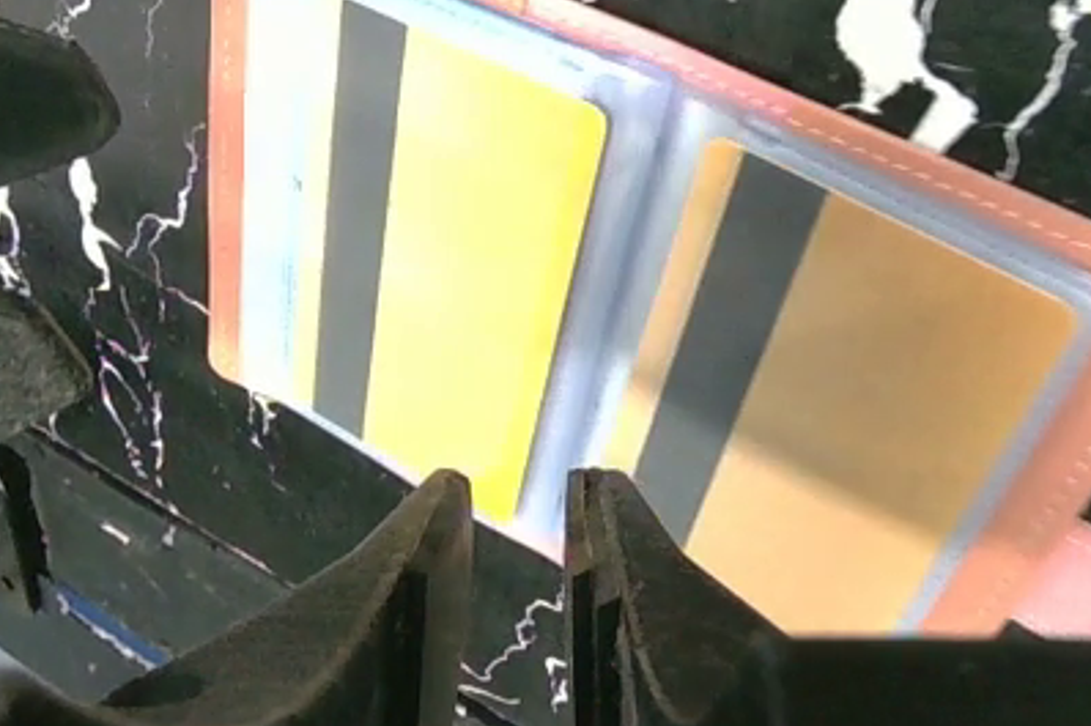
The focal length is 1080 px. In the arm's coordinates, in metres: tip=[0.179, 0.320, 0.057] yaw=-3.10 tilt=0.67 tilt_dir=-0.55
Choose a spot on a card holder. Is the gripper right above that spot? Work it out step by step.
Card holder: pixel (527, 245)
Going straight down, the gripper lands at: (633, 385)
Error right in the picture ≈ -0.019 m
Error up in the picture ≈ 0.020 m
Picture right, in the arm's axes = (cos(yaw), sin(yaw)) = (cos(-3.10), sin(-3.10)) = (-0.999, -0.042)
Picture up, in the arm's axes = (-sin(yaw), cos(yaw)) = (0.042, -0.999)
Move = error right · picture right + error up · picture up = -0.019 · (-0.999, -0.042) + 0.020 · (0.042, -0.999) = (0.020, -0.019) m
New position = tip + move = (0.179, 0.320) + (0.020, -0.019) = (0.199, 0.301) m
Distance to move = √(0.020² + (-0.019)²) = 0.028 m
Lined up (within 0.02 m)? 0.028 ≥ 0.02, so no
